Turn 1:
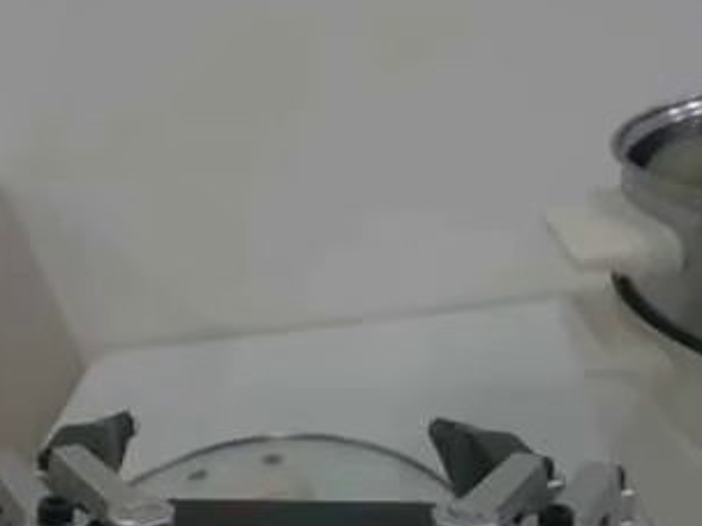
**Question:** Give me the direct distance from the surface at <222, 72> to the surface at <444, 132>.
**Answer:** 0.212 m.

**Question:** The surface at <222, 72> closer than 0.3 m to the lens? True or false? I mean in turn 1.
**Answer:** False.

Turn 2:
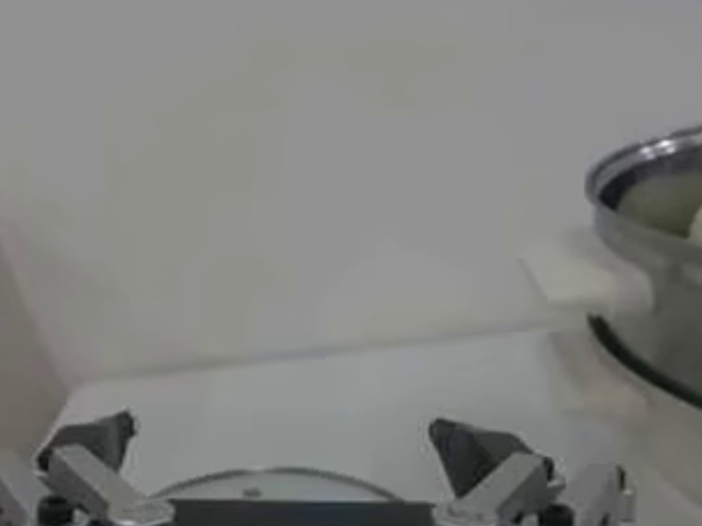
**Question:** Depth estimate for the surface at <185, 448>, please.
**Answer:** 0.630 m.

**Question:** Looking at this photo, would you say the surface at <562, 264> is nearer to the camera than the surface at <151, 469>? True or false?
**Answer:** True.

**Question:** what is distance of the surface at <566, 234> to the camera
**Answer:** 0.430 m.

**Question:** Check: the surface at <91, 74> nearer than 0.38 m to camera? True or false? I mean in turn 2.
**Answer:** False.

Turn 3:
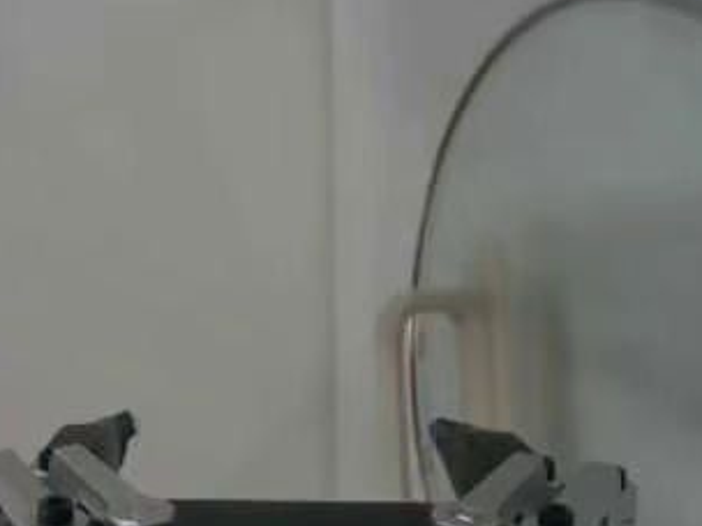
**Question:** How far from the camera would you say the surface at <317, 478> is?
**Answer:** 0.625 m.

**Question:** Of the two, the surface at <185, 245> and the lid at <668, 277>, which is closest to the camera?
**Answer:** The lid at <668, 277>.

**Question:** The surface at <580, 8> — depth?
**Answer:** 0.295 m.

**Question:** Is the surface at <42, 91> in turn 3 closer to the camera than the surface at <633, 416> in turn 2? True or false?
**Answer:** False.

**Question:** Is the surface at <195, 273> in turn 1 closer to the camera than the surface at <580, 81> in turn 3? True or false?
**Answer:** False.

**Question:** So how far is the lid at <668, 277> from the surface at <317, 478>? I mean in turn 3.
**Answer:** 0.425 m.

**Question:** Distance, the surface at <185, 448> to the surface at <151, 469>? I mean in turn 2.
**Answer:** 0.036 m.

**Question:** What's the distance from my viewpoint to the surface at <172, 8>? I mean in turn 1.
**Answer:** 0.680 m.

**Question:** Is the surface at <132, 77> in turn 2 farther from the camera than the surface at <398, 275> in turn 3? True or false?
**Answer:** True.

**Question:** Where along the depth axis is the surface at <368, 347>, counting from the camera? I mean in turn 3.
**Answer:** 0.531 m.

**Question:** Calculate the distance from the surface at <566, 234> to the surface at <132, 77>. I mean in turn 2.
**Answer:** 0.443 m.

